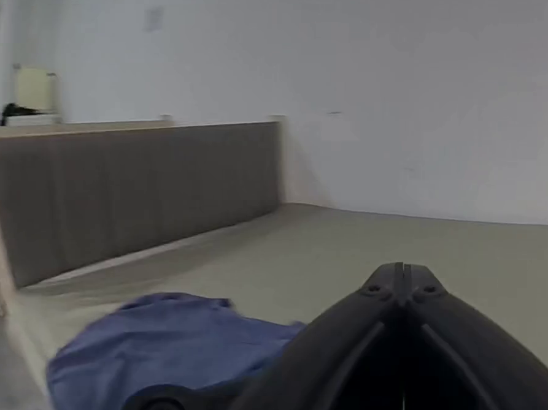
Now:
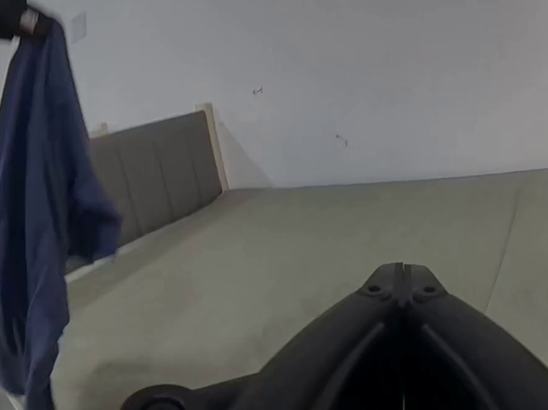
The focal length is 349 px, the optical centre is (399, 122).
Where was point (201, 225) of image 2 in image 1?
[261, 233]
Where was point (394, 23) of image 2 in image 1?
[480, 67]
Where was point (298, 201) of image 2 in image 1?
[361, 226]
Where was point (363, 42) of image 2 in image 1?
[447, 81]
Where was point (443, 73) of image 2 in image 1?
[521, 122]
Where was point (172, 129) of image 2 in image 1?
[244, 135]
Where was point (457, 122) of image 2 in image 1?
[527, 170]
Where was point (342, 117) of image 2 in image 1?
[415, 150]
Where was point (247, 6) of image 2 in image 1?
[335, 28]
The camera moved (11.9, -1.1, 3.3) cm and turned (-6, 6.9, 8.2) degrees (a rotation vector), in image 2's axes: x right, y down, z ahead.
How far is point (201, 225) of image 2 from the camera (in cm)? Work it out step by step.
Same point in image 1: (261, 233)
Lens distortion: too large to triangulate
Depth ≈ 99.2 cm
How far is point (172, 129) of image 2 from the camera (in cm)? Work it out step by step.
Same point in image 1: (244, 135)
Lens distortion: too large to triangulate
Depth ≈ 113.3 cm
